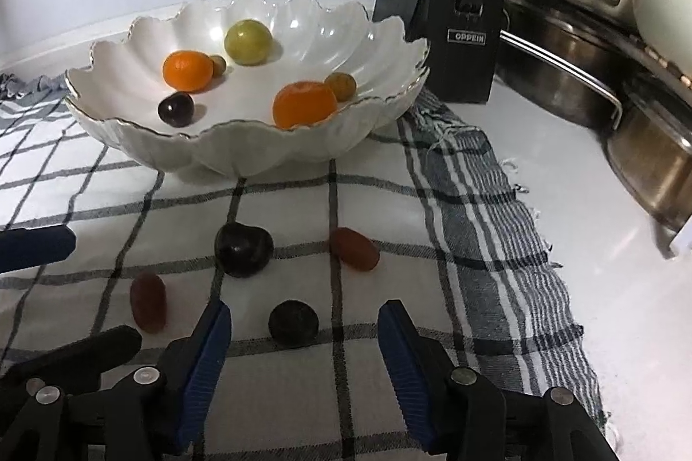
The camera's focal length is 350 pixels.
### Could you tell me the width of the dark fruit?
22 mm

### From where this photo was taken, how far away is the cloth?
134 mm

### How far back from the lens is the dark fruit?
150 mm

